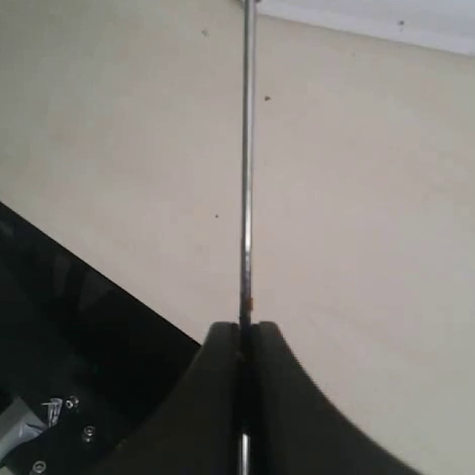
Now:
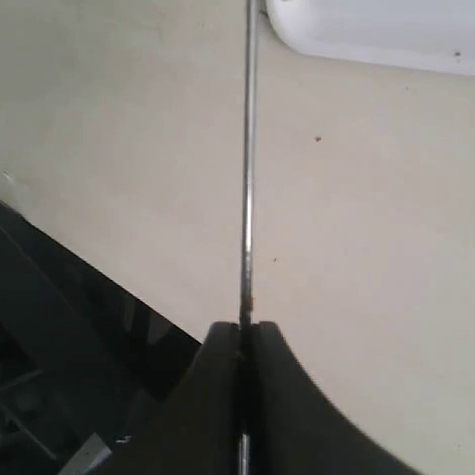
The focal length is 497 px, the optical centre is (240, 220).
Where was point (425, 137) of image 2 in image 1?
[368, 102]
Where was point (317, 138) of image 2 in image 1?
[267, 98]
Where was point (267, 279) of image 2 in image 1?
[209, 236]
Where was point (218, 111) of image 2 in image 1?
[171, 66]
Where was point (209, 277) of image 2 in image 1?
[151, 233]
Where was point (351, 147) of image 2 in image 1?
[298, 108]
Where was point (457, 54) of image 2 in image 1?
[401, 22]
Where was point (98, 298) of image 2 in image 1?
[31, 257]
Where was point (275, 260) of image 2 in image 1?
[218, 217]
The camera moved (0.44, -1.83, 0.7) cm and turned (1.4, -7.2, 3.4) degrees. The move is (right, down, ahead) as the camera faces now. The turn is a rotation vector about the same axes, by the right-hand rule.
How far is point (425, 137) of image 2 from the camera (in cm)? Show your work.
In image 1: (368, 102)
Lens distortion: small
Without the rotation = (368, 102) rotated by (-1.4, 7.2, -3.4) degrees = (429, 101)
Parallax in y = 101 − 137 = -36 px
Pixels from centre = 101 − 220 = -119 px
Depth = (focal length × move down − pixels from centre × move ahead) / parallax = (497 × (-1.83) − (-119) × 0.7) / (-36) = (-909.51 − (-83.3)) / (-36) = -826.21 / (-36) = 23.0 cm
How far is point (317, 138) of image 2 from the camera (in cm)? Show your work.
In image 1: (267, 98)
Lens distortion: small
Without the rotation = (267, 98) rotated by (-1.4, 7.2, -3.4) degrees = (323, 106)
Parallax in y = 106 − 138 = -32 px
Pixels from centre = 106 − 220 = -114 px
Depth = (focal length × move down − pixels from centre × move ahead) / parallax = (497 × (-1.83) − (-114) × 0.7) / (-32) = (-909.51 − (-79.8)) / (-32) = -829.71 / (-32) = 25.9 cm
